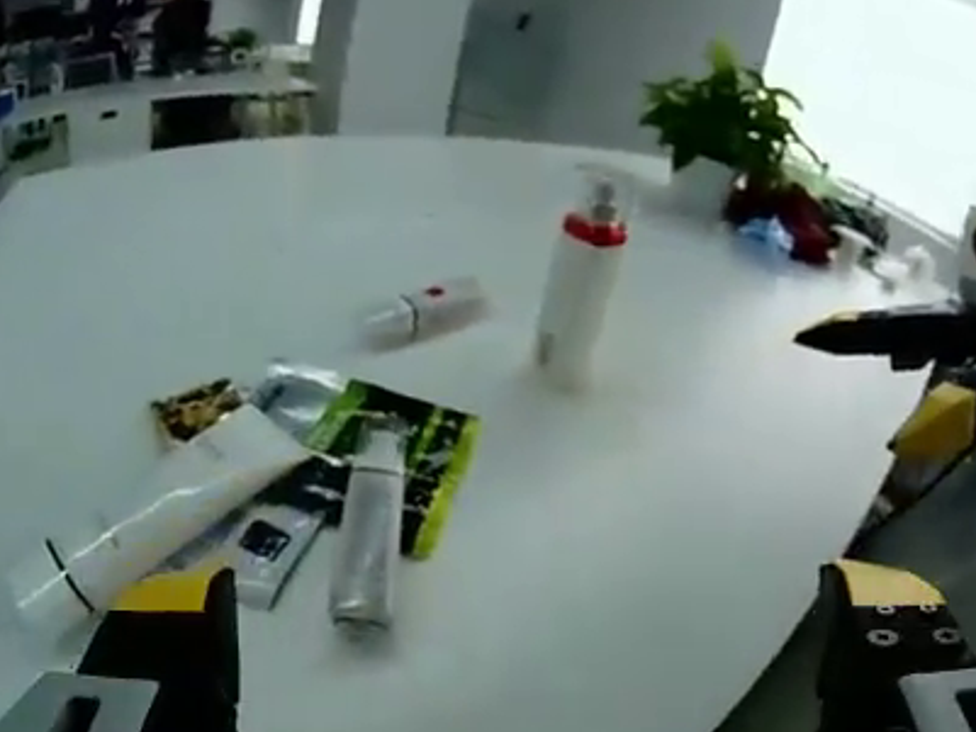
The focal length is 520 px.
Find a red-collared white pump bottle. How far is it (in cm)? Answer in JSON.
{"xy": [590, 251], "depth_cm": 33.0}
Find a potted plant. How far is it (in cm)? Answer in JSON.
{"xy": [724, 125], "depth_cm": 88.6}
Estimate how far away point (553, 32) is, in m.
2.716
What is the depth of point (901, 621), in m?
0.066
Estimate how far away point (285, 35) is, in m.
4.629
